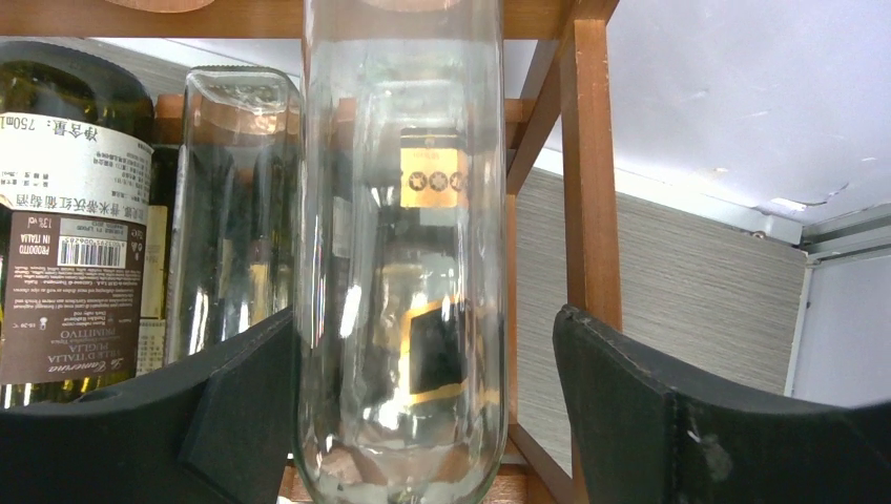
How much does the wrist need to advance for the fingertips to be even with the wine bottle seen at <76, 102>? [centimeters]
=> Close to 11.7 cm.
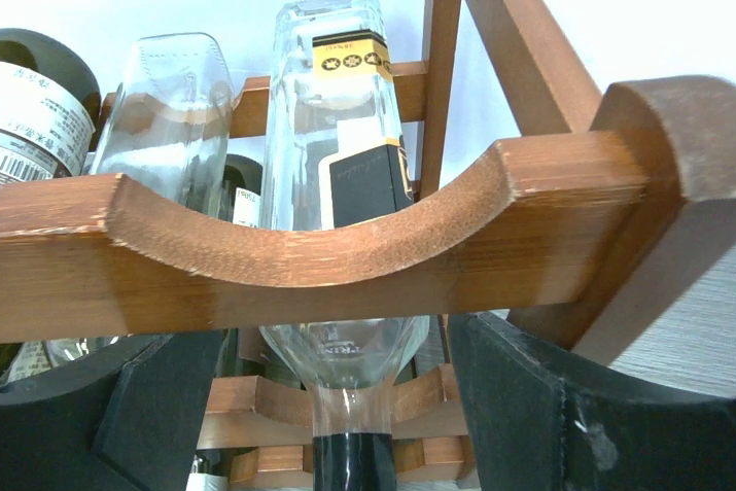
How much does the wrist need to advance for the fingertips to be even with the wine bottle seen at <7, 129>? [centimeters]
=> Close to 10.9 cm.
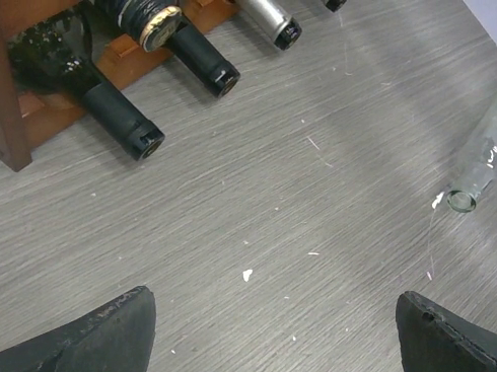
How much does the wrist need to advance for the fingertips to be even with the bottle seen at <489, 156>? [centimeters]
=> Close to 27.6 cm.
